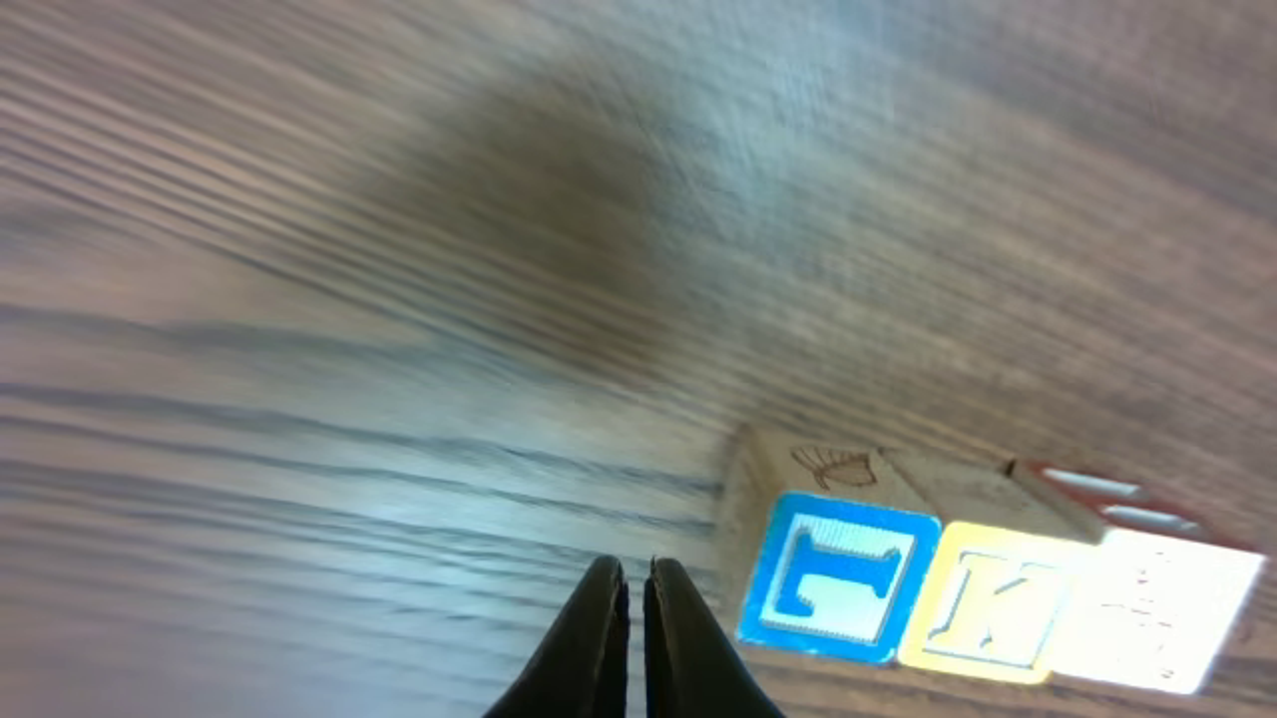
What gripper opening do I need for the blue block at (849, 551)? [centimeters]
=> roughly 2.9 cm
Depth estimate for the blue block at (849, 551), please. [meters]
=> roughly 0.109 m
